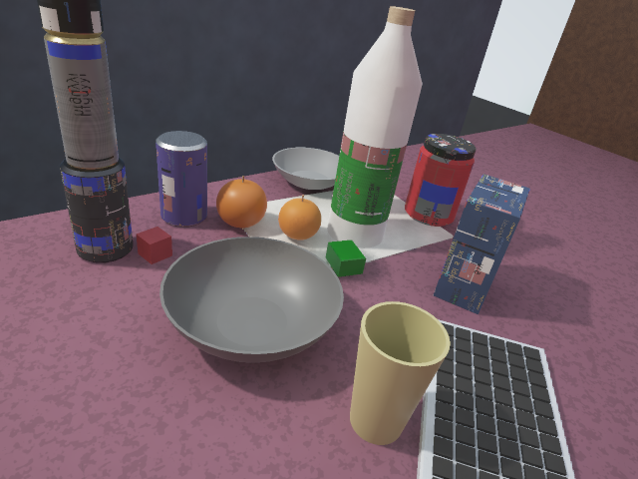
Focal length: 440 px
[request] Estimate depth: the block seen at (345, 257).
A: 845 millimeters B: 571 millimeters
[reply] B
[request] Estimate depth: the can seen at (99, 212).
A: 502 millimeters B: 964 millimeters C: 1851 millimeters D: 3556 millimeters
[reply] A
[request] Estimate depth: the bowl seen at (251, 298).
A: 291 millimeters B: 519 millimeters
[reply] B
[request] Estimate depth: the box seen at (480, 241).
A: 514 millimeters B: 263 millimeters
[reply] A
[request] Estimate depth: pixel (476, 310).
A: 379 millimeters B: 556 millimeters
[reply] B
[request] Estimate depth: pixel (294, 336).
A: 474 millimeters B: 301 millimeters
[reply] A
